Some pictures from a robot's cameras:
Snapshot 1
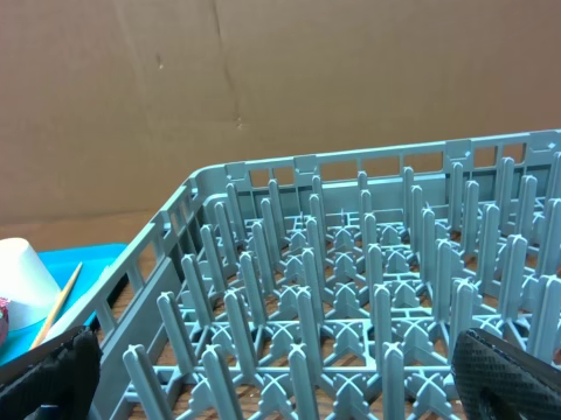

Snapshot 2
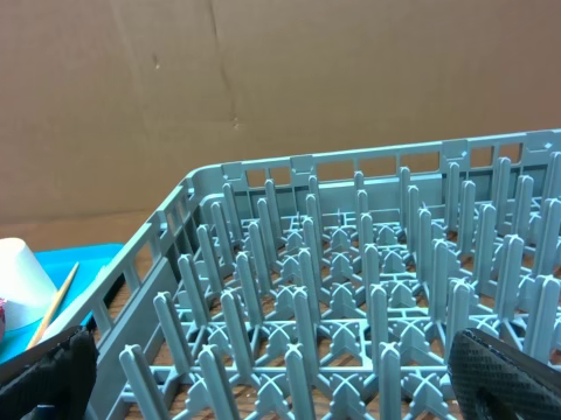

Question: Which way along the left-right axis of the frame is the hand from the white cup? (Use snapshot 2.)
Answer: right

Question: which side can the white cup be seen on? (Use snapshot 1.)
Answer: left

